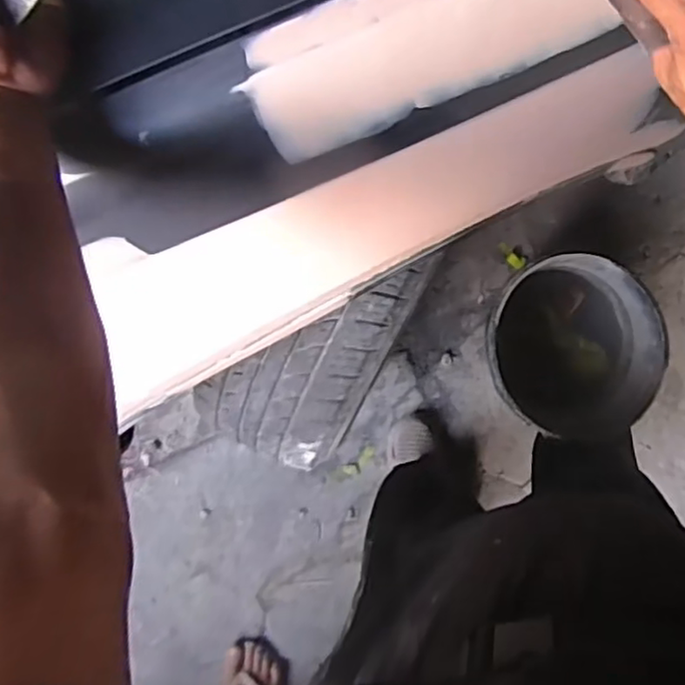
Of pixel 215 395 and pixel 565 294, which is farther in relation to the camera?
pixel 565 294

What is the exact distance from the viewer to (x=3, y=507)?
304mm

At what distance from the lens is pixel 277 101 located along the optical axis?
0.406 meters

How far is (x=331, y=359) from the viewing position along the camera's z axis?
75.8 centimetres

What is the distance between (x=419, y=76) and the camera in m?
0.415

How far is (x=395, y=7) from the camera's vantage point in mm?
375

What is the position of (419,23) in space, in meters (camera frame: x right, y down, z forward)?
(0.050, -0.205, 0.385)

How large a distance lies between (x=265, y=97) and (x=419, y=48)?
0.104 m

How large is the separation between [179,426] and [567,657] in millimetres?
1241

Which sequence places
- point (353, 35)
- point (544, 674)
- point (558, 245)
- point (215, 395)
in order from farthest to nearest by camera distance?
1. point (558, 245)
2. point (215, 395)
3. point (353, 35)
4. point (544, 674)

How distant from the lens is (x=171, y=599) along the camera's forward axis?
4.775 feet

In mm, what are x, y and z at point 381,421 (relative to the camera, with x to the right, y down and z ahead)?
(97, 148, 1392)

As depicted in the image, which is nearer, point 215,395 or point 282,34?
point 282,34

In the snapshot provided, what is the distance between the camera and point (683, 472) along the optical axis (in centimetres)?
126.8

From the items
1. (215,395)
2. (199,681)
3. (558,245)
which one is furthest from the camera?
(199,681)

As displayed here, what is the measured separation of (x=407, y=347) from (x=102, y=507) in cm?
109.2

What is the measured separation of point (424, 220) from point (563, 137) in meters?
0.204

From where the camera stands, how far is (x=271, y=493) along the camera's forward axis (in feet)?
4.642

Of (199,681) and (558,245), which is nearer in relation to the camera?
(558,245)

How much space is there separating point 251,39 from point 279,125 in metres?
0.056

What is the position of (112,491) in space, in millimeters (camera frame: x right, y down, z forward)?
(-96, 60, 335)

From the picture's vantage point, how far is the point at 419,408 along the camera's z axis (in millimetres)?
1373

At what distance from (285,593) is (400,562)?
887 mm
